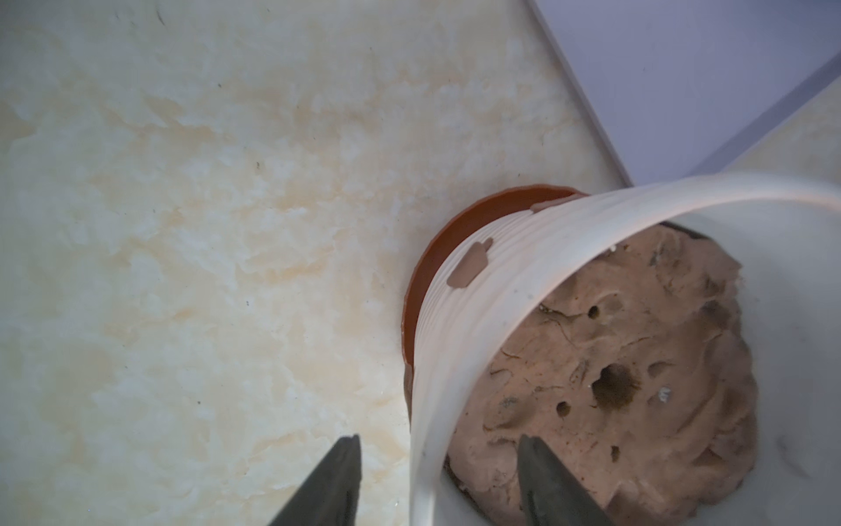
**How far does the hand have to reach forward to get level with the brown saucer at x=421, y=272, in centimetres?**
13.8 centimetres

